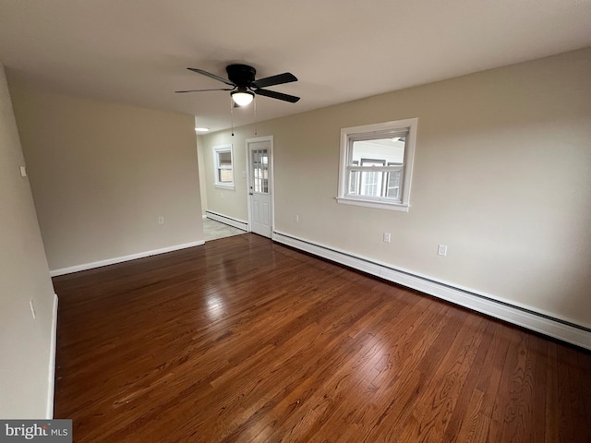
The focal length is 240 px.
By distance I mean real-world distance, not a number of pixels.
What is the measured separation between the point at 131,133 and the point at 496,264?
504 centimetres

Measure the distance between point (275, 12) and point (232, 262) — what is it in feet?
10.5

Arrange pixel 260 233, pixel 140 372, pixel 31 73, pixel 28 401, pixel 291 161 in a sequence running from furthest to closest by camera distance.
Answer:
pixel 260 233
pixel 291 161
pixel 31 73
pixel 140 372
pixel 28 401

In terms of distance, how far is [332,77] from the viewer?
248cm

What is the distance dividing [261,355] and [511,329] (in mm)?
2376

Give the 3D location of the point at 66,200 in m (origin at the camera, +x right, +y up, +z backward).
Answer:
(-3.12, 0.28, -3.25)

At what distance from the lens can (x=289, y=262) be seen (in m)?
3.87

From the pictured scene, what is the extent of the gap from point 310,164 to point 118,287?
10.6ft

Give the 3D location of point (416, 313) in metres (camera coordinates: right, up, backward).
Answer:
(1.28, -0.97, -2.53)

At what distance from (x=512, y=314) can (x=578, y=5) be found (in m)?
2.41

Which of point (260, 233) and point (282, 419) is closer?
point (282, 419)

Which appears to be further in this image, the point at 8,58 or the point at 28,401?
the point at 8,58

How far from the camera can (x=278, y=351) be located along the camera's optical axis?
199 centimetres

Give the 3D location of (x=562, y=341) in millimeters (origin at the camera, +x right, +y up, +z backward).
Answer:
(2357, -1063, -2105)

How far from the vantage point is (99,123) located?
3371 mm

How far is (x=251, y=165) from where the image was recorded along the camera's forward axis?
5.23 meters

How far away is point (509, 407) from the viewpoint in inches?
60.9

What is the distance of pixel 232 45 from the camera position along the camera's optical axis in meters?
1.83

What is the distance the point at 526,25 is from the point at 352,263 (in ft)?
9.51

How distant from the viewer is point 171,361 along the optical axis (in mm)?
1876

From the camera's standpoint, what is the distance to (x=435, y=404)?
1558mm

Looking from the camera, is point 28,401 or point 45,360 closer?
point 28,401

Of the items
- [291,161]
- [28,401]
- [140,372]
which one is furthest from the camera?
[291,161]
